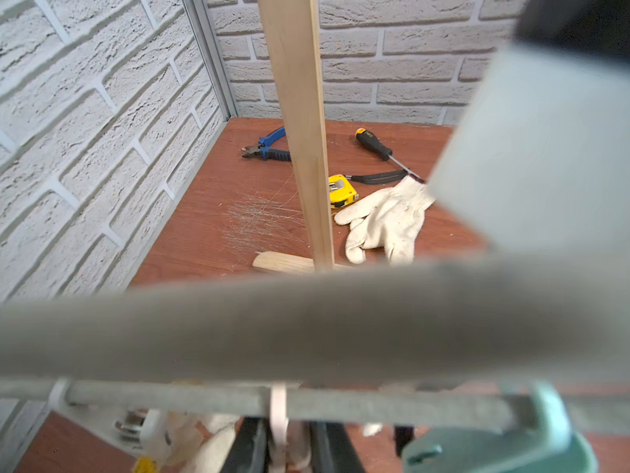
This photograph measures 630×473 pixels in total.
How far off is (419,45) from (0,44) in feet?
1.970

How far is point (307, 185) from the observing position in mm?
227

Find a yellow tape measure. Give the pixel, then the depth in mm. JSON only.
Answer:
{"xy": [342, 190], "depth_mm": 461}

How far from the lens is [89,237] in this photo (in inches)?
14.67

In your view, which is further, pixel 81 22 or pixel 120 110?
pixel 120 110

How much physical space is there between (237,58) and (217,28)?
0.063 meters

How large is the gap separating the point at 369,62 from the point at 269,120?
240 mm

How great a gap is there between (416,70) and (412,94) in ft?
0.141

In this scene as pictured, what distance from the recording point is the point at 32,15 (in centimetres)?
28.8

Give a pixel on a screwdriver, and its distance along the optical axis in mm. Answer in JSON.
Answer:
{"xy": [374, 145], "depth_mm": 523}

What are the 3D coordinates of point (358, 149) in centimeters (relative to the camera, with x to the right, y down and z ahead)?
(8.3, -16.2, 54.4)

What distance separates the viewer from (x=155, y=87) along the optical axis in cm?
46.5

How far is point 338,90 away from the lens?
1.993ft

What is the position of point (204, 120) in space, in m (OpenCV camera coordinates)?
(-0.261, -0.252, 0.603)

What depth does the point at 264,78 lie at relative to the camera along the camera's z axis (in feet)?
2.062

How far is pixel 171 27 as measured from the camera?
1.571 feet

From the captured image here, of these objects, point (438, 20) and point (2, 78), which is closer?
point (2, 78)

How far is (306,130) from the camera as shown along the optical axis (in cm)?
19.0

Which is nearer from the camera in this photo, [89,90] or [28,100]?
[28,100]
